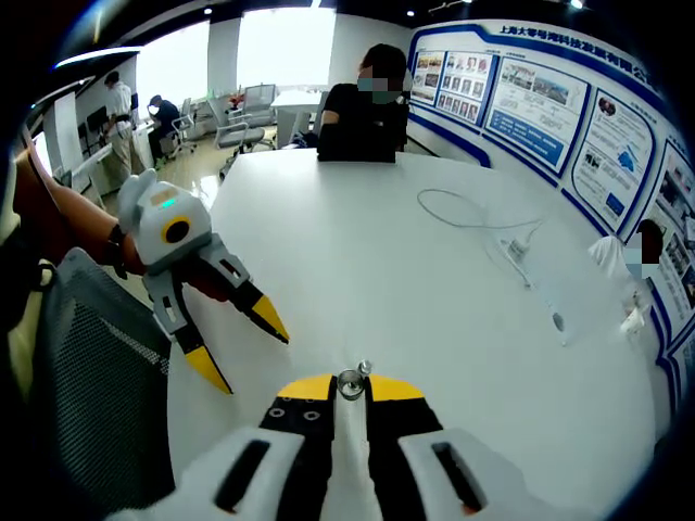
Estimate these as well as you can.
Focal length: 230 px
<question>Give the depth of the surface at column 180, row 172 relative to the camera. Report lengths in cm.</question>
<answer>204.6 centimeters</answer>
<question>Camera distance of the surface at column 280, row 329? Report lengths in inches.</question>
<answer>8.2 inches</answer>
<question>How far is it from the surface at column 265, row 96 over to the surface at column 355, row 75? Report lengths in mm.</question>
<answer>1749 millimeters</answer>
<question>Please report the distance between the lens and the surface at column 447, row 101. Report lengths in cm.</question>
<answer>242.3 centimeters</answer>
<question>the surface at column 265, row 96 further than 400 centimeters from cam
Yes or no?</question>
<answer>no</answer>
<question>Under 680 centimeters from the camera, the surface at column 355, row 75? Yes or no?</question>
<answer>yes</answer>
